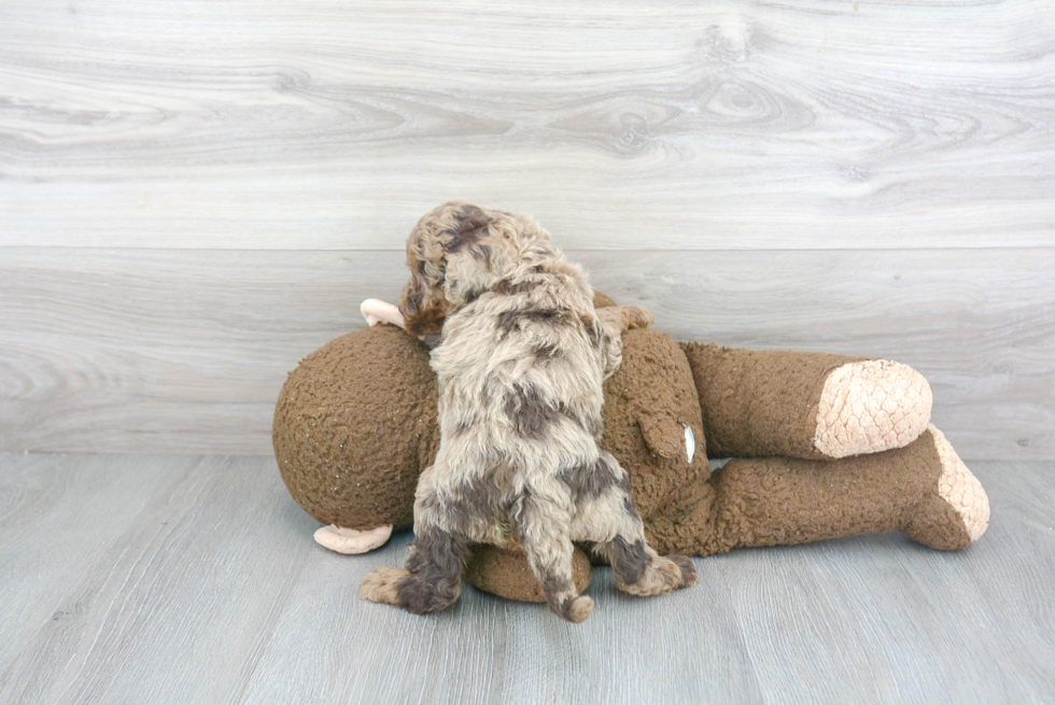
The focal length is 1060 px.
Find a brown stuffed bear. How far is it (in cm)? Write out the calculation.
Position in the image: (655, 434)
Edge pixels: (272, 434), (978, 482)
Span in pixels = √((978 - 272)² + (482 - 434)²) = 708 px
Physical span ≈ 57.0 cm
Distance = focal length × physical span / span in pixels = 1060 × 57.0 / 708 = 85.3 cm
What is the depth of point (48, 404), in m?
1.05
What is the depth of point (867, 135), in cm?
93.7
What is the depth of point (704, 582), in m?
0.83
